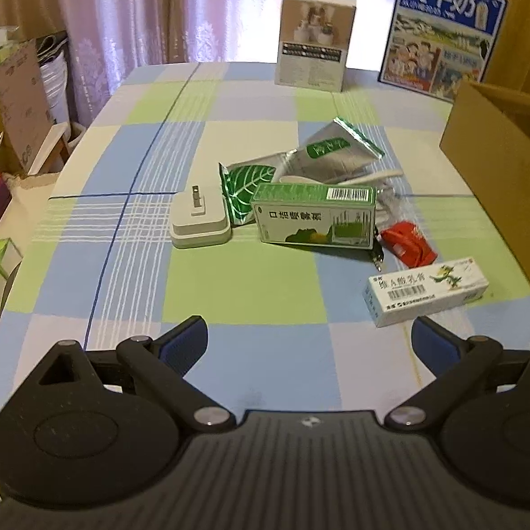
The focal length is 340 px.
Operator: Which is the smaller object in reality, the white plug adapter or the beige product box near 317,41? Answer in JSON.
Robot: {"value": "white plug adapter"}
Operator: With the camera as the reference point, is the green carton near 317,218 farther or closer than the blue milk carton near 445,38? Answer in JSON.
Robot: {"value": "closer"}
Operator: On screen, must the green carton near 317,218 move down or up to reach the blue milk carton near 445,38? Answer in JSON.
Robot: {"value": "up"}
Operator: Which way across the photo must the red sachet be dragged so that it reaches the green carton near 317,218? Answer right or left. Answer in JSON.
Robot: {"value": "left"}
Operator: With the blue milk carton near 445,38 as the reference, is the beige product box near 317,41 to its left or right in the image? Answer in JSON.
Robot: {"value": "left"}
